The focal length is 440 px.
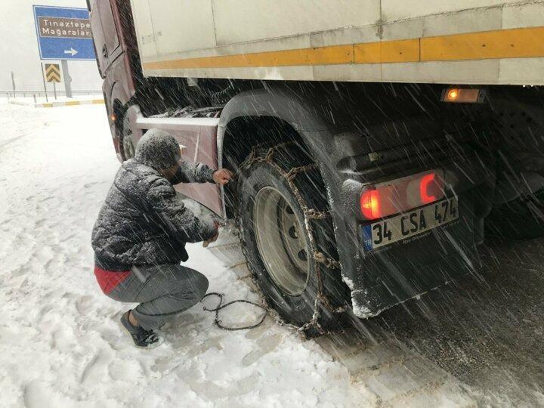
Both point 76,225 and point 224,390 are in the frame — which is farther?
point 76,225

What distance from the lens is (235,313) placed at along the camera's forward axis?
293 cm

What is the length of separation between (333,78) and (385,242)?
780 mm

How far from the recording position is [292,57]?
75.0 inches

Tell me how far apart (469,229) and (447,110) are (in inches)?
24.5

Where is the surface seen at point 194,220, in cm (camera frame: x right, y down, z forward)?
(-46, 10, 260)

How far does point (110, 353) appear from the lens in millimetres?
2588

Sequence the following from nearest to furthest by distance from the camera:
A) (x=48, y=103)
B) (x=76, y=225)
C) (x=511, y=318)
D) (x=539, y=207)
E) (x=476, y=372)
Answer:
1. (x=476, y=372)
2. (x=511, y=318)
3. (x=539, y=207)
4. (x=76, y=225)
5. (x=48, y=103)

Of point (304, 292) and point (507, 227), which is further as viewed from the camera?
point (507, 227)

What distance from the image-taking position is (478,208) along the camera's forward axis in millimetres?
2469

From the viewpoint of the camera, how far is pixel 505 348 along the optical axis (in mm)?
2357

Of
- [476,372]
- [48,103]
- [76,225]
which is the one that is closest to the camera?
[476,372]

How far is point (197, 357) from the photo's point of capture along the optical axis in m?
2.52

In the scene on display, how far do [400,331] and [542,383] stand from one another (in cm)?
73

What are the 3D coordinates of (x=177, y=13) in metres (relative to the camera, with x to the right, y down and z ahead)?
(-0.64, -1.30, 2.98)

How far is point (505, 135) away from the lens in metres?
2.35

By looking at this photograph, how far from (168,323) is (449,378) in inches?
68.4

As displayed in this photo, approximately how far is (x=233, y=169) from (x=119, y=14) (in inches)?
125

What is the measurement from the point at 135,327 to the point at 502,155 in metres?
2.38

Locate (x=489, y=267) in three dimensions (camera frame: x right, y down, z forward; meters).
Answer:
(1.60, 0.46, 3.21)

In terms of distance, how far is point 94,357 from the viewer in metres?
2.54

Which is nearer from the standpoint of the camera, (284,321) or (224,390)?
(224,390)

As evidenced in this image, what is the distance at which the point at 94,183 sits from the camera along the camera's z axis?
6.57 meters
